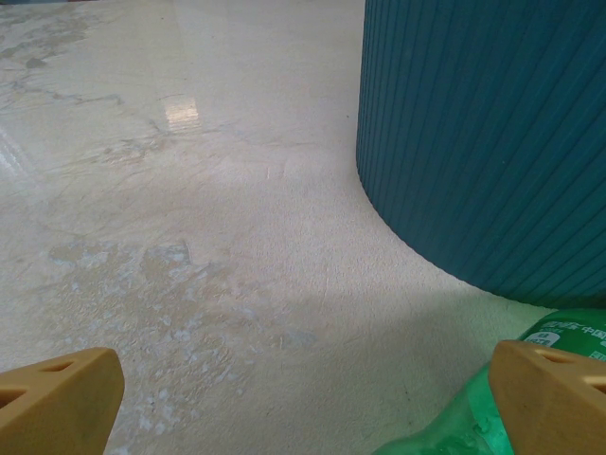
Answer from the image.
1. Please tell me the depth of pixel x=495, y=125 as seen from the camera.
(A) 4.8 inches
(B) 2.2 inches
(C) 1.0 inches
(D) 0.5 inches
(A) 4.8 inches
2. distance camera pixel x=219, y=332
(A) 1.8 inches
(B) 3.4 inches
(C) 0.9 inches
(D) 6.5 inches
(D) 6.5 inches
3. Depth to pixel x=410, y=429, please.
(A) 26.2 inches
(B) 5.6 inches
(C) 12.1 inches
(B) 5.6 inches
4. How far back from the lens is pixel x=546, y=270?
(A) 3.1 inches
(B) 6.0 inches
(B) 6.0 inches
5. Depth of pixel x=598, y=317 from the viewer?
(A) 2.2 inches
(B) 4.8 inches
(B) 4.8 inches
6. From where this photo was taken, how far away is pixel x=365, y=140?
(A) 43.9 inches
(B) 14.0 inches
(C) 24.8 inches
(D) 7.9 inches
(D) 7.9 inches
7. What's the z-distance of pixel x=228, y=277 from the camera?
(A) 5.0 inches
(B) 7.2 inches
(C) 10.6 inches
(D) 15.4 inches
(B) 7.2 inches
8. Taking depth into account, what's the distance between pixel x=546, y=270 and pixel x=598, y=317?
(A) 0.7 inches
(B) 1.3 inches
(C) 0.3 inches
(D) 0.4 inches
(B) 1.3 inches
